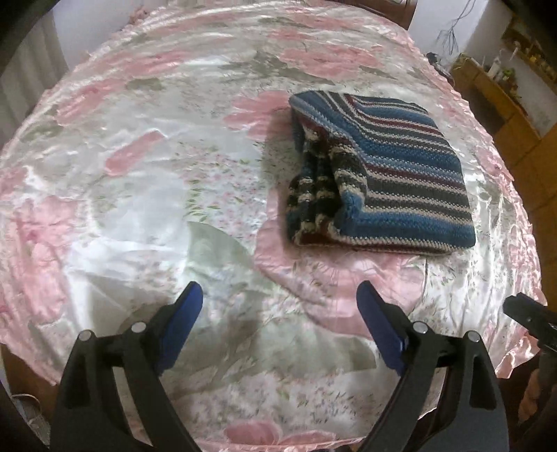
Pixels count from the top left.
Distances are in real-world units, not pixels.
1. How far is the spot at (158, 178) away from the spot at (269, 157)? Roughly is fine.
6 in
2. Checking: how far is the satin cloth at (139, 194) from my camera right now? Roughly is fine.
8 in
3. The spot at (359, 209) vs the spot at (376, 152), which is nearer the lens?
the spot at (359, 209)
